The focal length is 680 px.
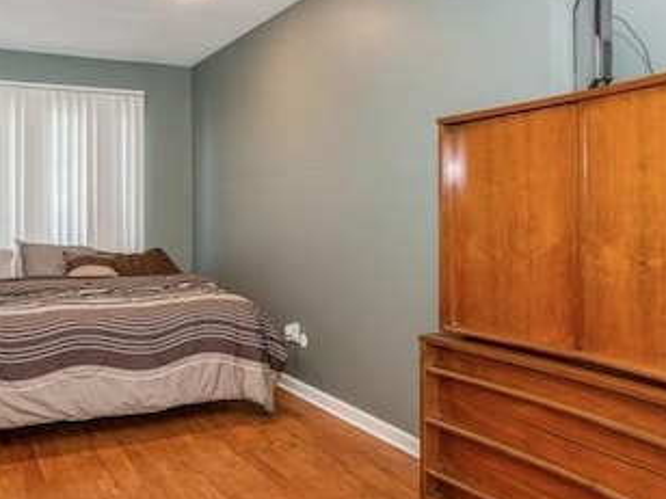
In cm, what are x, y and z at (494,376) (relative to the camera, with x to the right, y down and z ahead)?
(46, 37, 204)

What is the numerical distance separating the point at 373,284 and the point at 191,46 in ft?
8.87

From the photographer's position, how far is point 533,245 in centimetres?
192

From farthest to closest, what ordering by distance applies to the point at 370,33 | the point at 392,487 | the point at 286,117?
1. the point at 286,117
2. the point at 370,33
3. the point at 392,487

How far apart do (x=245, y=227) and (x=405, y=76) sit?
2077 millimetres

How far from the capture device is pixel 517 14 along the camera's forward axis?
2666 millimetres

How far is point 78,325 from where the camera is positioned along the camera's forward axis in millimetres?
3347

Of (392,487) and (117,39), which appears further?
(117,39)

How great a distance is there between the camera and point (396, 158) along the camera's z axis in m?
3.32

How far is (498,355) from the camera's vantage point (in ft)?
6.55

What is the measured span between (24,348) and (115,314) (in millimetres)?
485

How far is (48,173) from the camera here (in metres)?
5.19

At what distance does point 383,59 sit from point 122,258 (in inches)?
103

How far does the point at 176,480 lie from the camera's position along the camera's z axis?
9.55 ft

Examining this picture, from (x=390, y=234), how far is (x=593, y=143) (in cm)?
169

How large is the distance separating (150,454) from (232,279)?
2.09 m

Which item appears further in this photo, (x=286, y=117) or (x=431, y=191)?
(x=286, y=117)

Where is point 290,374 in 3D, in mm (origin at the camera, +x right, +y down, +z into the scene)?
(-284, 801, 4383)

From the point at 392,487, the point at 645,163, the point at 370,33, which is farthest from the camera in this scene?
the point at 370,33

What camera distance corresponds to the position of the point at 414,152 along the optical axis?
10.5ft

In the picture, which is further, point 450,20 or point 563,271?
point 450,20

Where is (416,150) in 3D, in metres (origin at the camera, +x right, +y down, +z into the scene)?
(0.38, -0.47, 3.20)

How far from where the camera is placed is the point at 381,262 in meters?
3.45
